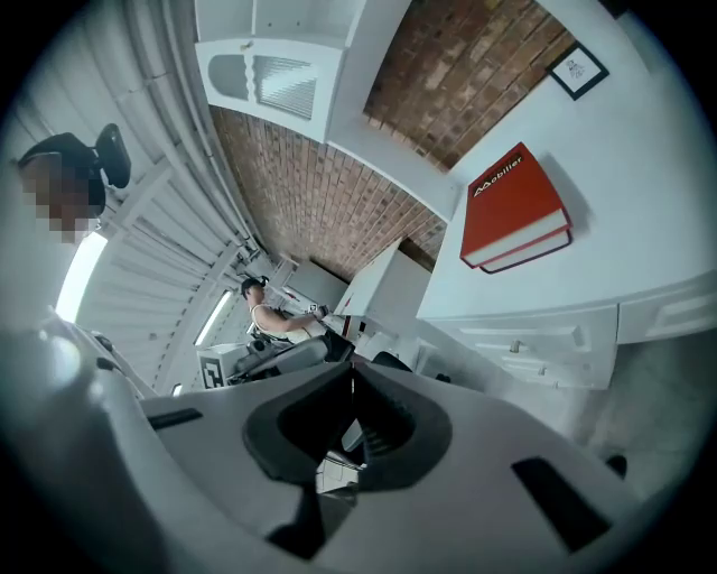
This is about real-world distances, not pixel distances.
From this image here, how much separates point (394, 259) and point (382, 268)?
0.105 meters

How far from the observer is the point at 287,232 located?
216.2 centimetres

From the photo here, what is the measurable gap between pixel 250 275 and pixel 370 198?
141.05 inches

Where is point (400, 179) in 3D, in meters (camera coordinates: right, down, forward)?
(0.146, -0.339, 0.503)

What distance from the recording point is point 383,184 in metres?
0.873

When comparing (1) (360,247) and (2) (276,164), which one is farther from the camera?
(1) (360,247)

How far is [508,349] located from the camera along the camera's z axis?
319 millimetres

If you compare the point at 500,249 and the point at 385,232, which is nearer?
the point at 500,249

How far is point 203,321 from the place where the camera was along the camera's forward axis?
8.432 ft

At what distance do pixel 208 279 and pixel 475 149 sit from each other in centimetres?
356.1

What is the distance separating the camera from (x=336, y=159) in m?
0.855

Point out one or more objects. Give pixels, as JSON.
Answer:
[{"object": "person", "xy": [269, 316]}]

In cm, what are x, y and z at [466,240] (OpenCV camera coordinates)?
(19.5, -7.4, 26.6)

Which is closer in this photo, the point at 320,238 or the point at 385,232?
the point at 385,232

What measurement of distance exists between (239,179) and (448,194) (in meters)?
2.032

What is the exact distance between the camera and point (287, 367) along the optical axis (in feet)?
0.584

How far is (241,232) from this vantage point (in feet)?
7.245

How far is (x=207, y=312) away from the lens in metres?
2.646
